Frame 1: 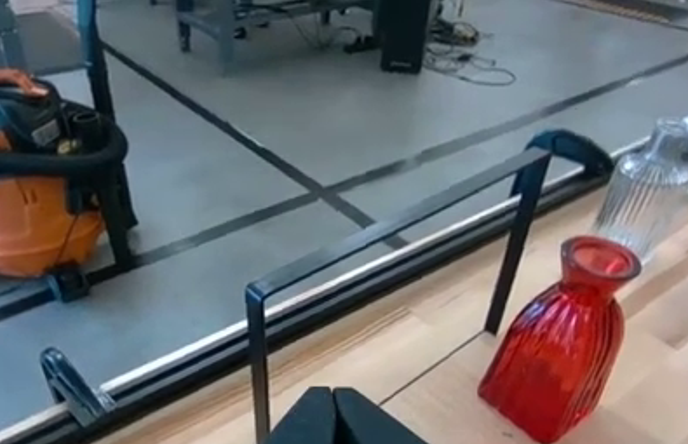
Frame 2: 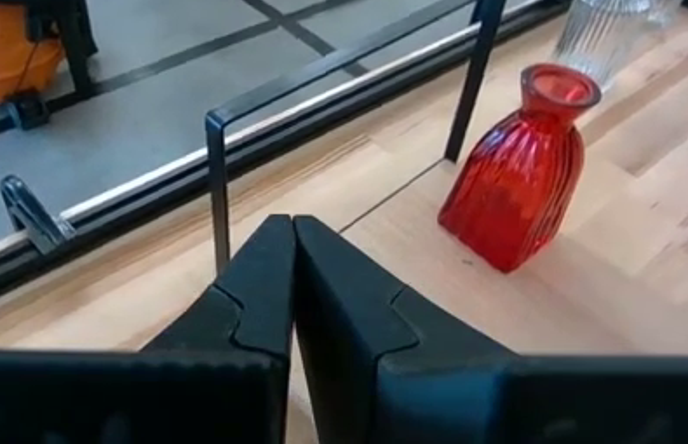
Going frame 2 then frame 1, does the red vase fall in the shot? yes
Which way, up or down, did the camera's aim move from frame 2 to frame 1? up
